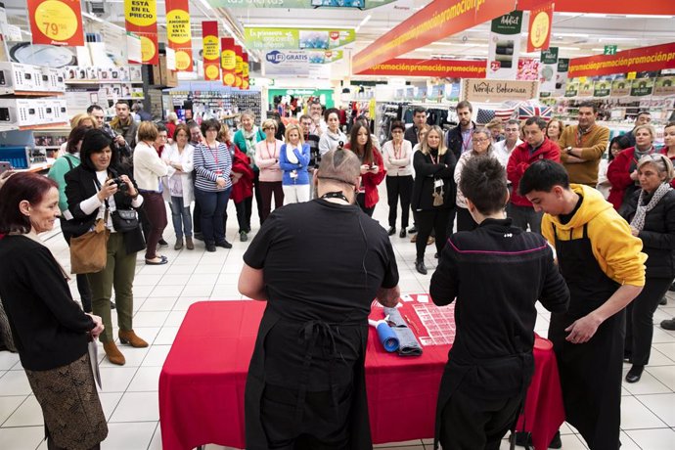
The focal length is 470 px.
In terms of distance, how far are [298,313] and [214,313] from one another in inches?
46.6

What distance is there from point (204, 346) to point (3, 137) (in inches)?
244

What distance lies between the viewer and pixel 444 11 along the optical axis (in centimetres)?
581

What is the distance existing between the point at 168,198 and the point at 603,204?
16.9 feet

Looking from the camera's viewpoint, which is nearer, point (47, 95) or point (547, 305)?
point (547, 305)

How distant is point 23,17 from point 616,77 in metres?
17.4

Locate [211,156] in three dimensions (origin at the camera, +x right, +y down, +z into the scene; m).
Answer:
(-1.55, -0.85, 5.77)

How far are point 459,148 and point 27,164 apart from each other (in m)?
5.77

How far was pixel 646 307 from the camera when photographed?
321cm

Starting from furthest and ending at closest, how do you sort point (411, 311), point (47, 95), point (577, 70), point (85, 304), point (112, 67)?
point (577, 70)
point (112, 67)
point (47, 95)
point (85, 304)
point (411, 311)

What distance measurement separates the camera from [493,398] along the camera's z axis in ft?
5.85

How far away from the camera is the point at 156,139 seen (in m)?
5.13

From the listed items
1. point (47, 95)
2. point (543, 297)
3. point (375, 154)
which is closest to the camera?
point (543, 297)

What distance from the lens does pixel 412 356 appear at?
2180mm

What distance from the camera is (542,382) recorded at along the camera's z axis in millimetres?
2289

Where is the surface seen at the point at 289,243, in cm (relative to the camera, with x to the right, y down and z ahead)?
(-16, 6, 156)

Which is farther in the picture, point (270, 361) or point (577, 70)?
point (577, 70)

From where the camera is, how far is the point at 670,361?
3678mm

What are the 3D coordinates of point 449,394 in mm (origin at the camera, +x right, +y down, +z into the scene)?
(439, 666, 1839)

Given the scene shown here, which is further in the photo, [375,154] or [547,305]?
[375,154]

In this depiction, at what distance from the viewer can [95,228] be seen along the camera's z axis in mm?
3104

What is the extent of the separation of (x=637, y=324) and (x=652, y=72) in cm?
1307

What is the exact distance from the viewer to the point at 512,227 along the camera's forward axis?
176cm
